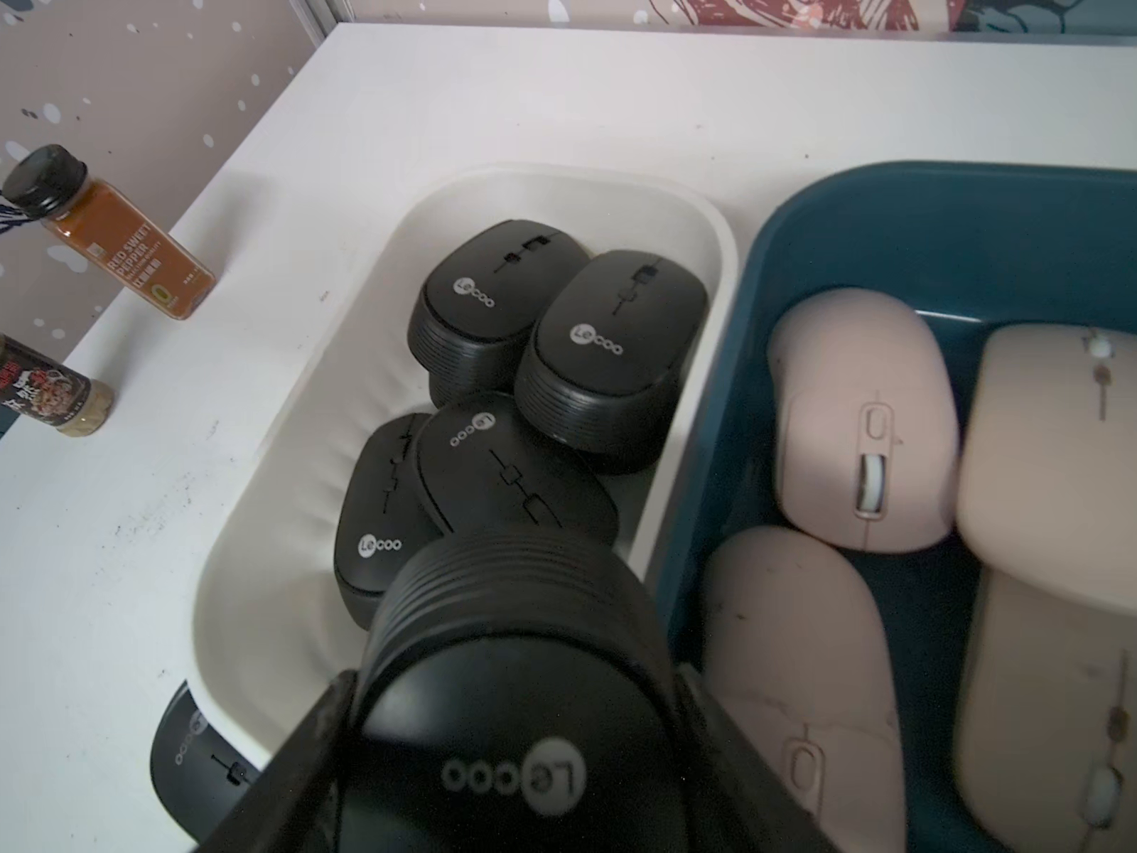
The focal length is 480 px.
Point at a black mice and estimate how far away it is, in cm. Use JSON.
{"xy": [493, 286], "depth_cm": 20.8}
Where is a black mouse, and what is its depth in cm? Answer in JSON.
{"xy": [597, 380], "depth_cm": 17.2}
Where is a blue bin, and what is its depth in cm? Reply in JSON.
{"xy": [995, 247], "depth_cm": 18.1}
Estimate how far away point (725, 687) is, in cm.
15.0
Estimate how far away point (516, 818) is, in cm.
6.7
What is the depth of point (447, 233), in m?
0.25
